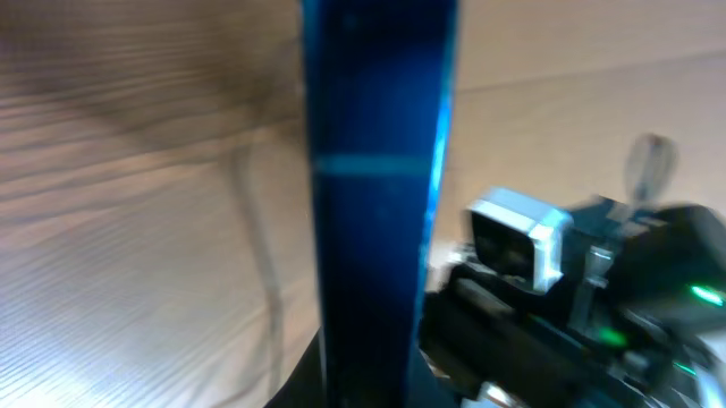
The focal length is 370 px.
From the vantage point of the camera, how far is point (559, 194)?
80.5 cm

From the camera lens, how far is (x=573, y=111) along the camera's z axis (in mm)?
732

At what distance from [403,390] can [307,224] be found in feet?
1.406

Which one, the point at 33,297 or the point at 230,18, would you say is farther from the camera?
the point at 230,18

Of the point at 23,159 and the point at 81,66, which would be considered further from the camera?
the point at 81,66

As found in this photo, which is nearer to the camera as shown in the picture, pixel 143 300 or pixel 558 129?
pixel 143 300

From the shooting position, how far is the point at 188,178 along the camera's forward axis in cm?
34.2

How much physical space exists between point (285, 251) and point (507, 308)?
30.4cm

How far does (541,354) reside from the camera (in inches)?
6.81

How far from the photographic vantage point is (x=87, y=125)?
0.274 metres

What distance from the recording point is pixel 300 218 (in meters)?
0.469

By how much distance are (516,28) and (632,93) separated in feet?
0.801

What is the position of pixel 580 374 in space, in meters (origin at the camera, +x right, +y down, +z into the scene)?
(0.094, 0.075, 0.160)

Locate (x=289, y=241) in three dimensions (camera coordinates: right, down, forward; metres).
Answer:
(-0.093, 0.046, 0.453)

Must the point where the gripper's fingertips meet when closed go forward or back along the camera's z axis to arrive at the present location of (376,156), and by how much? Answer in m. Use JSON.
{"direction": "back", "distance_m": 0.040}

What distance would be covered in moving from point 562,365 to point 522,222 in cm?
6.7

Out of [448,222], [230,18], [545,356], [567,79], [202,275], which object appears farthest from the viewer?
[448,222]

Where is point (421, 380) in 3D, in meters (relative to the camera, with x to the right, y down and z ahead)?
(0.010, 0.030, 0.063)

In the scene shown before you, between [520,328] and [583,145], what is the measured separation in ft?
2.295

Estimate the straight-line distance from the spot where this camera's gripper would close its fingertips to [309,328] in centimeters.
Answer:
41.6

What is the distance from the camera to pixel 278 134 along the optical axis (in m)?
0.437

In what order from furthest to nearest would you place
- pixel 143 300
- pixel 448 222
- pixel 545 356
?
pixel 448 222 → pixel 143 300 → pixel 545 356

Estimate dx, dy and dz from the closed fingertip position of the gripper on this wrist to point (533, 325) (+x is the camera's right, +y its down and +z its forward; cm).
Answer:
(8.5, 2.7, 8.8)

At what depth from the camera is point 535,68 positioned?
73.6cm

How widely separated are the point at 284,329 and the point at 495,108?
2.131 feet

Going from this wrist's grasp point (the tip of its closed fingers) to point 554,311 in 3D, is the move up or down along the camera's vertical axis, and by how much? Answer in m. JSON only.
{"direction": "down", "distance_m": 0.025}

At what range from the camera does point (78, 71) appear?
269 mm
